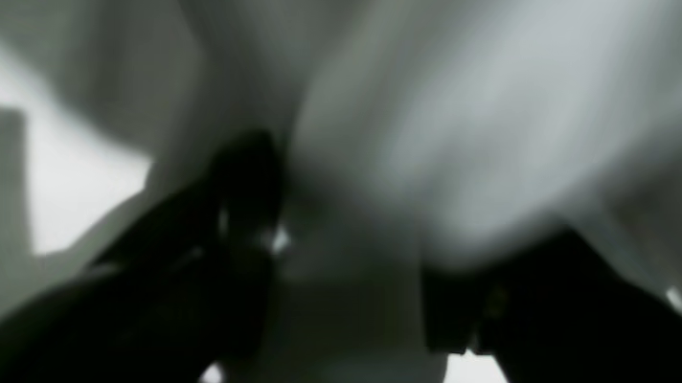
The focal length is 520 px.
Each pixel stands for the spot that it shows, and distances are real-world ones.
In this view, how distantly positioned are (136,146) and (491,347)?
0.252 feet

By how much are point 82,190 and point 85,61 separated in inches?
0.96

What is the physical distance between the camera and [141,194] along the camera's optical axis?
0.102 metres

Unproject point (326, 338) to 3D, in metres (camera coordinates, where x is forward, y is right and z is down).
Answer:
(0.114, -0.003, 0.032)

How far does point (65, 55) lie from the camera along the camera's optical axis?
10.1 cm

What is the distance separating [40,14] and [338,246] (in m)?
0.073

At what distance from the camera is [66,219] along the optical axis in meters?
0.098

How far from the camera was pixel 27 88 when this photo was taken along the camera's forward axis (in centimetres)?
9.8

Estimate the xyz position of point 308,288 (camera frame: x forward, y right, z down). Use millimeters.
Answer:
(115, -7, 22)

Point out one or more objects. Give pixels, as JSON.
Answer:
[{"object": "T-shirt", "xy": [554, 47]}]

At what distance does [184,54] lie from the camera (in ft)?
0.344

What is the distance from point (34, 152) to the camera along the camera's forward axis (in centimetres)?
9.8

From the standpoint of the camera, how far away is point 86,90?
0.101 m

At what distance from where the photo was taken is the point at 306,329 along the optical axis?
114 mm
